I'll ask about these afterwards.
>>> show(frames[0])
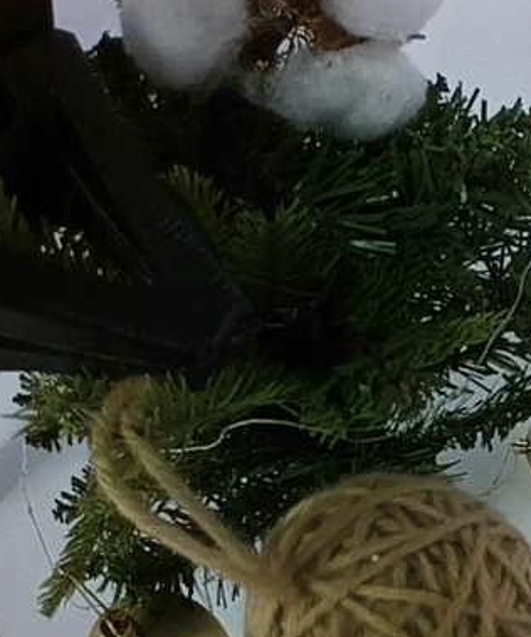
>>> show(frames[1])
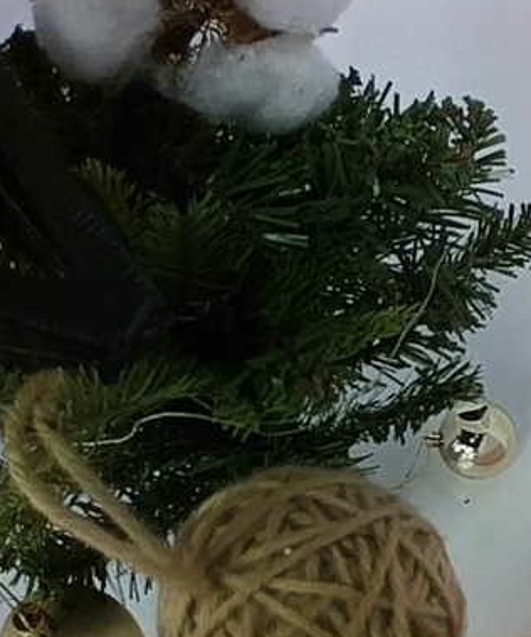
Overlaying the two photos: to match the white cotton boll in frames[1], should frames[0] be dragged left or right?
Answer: left
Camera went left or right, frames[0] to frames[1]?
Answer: right
